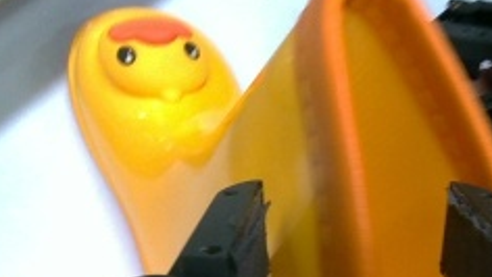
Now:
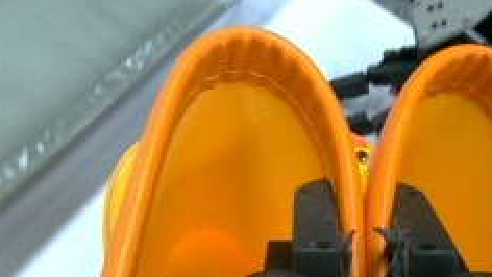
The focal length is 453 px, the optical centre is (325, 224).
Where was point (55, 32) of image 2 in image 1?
out of view
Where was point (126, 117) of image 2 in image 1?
out of view
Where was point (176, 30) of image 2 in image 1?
out of view
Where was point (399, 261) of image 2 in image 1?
on the gripper
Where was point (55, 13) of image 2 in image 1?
out of view
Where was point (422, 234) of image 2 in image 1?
on the gripper
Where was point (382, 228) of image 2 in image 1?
moved
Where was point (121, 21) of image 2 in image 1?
out of view
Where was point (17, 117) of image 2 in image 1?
out of view
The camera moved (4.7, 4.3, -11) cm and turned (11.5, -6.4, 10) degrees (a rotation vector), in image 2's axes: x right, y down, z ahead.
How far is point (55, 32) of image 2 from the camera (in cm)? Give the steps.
In image 1: out of view, so can't triangulate
Depth by eye ≈ 38.1 cm
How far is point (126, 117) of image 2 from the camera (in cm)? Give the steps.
In image 1: out of view, so can't triangulate
Depth by eye ≈ 37.8 cm
